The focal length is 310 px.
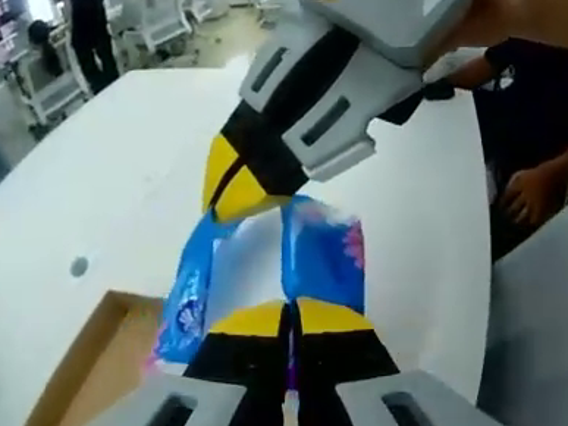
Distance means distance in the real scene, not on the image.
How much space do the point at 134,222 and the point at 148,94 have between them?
1.701 feet

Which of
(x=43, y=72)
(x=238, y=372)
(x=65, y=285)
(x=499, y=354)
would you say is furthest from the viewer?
(x=43, y=72)

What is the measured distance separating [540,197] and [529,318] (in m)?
0.537

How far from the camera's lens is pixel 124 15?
2.327 meters

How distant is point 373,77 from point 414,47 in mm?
27

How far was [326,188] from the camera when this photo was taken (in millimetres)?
494

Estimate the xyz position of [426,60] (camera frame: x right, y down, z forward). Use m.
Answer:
(0.058, -0.059, 0.104)

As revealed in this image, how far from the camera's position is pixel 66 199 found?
565 millimetres

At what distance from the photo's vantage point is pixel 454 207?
0.430 m

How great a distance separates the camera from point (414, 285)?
14.38 inches

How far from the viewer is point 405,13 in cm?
7.7

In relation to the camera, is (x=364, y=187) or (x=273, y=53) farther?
(x=364, y=187)

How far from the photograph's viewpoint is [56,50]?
1.582 meters

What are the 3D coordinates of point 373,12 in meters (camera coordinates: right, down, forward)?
(0.028, -0.061, 0.079)

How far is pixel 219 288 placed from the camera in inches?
5.57

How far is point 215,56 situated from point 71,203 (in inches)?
114.31

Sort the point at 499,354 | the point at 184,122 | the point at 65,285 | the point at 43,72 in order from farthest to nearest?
the point at 43,72, the point at 184,122, the point at 65,285, the point at 499,354

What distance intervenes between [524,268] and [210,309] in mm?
359

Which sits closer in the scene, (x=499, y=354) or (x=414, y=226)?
(x=499, y=354)

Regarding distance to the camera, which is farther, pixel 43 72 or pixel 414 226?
pixel 43 72

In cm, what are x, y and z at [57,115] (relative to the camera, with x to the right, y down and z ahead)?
(-179.2, -67.7, 187.4)

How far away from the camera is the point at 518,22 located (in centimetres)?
10.0

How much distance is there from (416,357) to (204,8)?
385.2 centimetres
